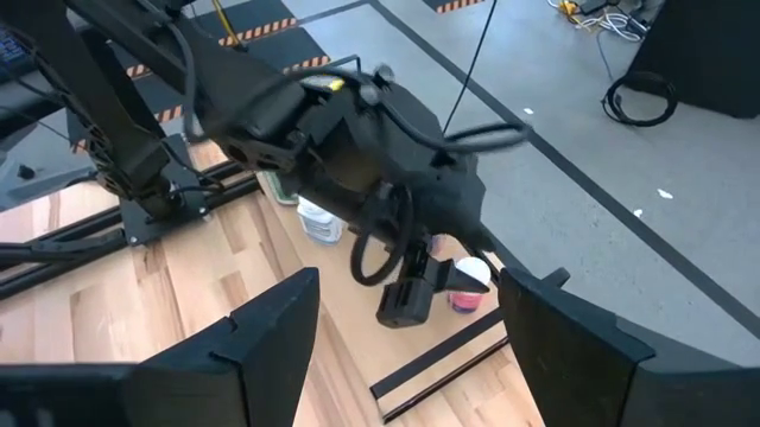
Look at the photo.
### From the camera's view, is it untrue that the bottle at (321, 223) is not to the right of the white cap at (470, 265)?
No.

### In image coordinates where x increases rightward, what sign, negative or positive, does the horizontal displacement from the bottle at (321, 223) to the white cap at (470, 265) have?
Positive.

